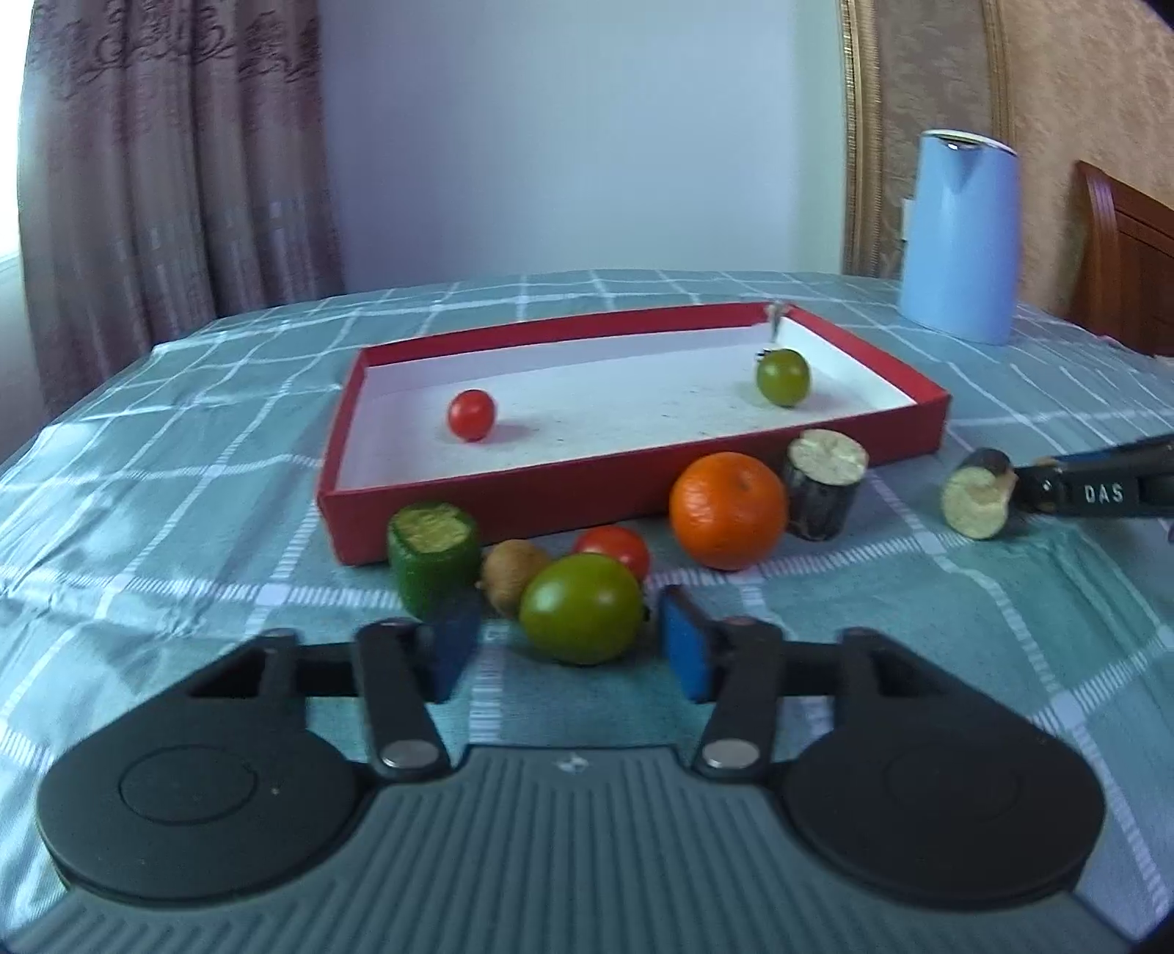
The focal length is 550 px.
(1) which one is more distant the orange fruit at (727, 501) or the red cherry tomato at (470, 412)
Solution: the red cherry tomato
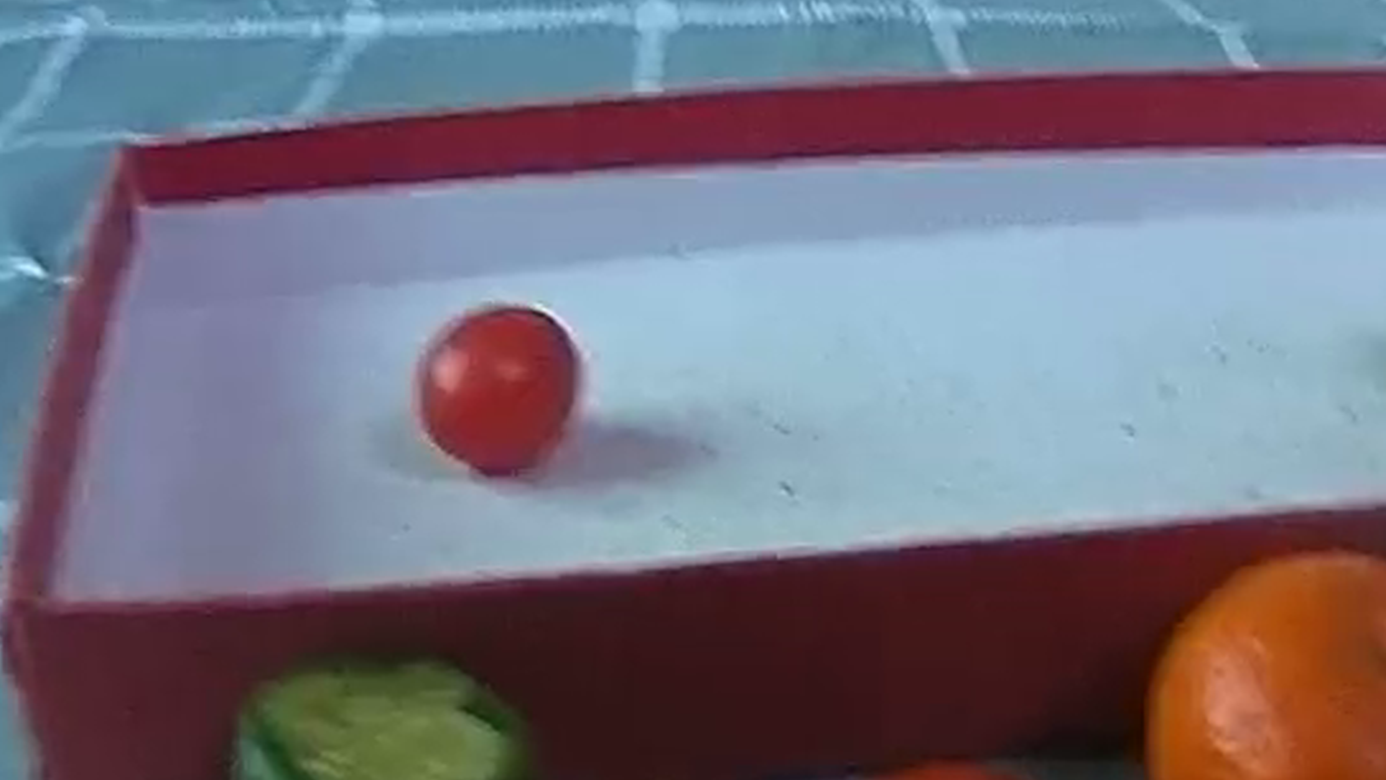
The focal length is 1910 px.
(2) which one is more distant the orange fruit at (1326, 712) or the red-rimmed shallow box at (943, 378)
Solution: the red-rimmed shallow box
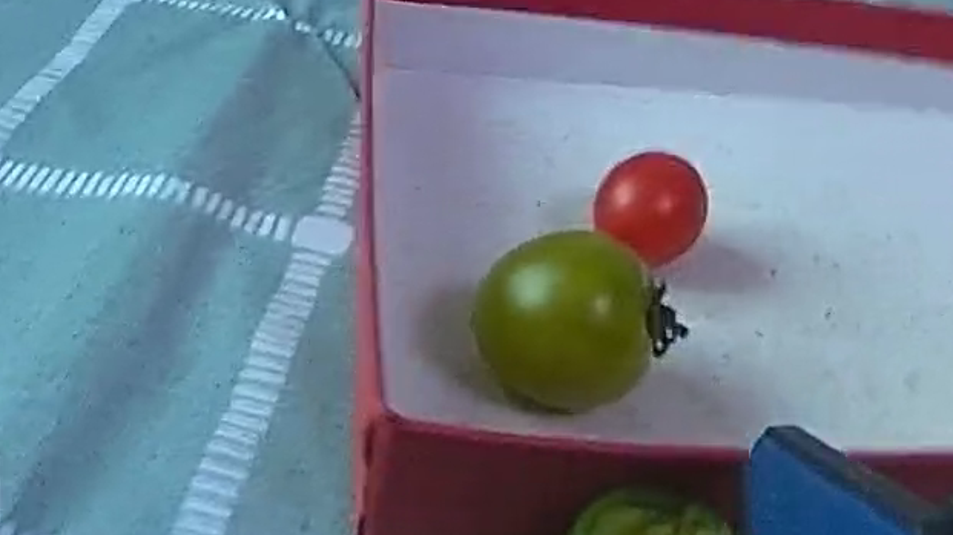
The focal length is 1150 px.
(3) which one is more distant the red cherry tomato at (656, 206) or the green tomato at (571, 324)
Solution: the red cherry tomato
